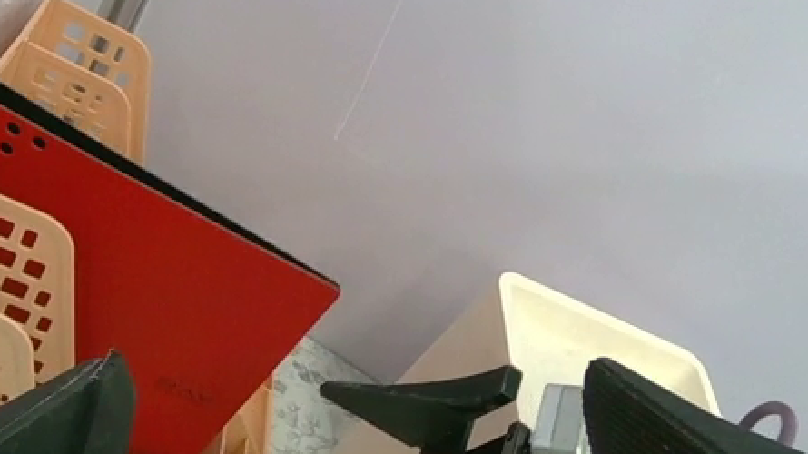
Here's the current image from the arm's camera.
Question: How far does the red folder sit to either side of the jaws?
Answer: 10.0 centimetres to the left.

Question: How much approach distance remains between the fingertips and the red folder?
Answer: ~21.2 centimetres.

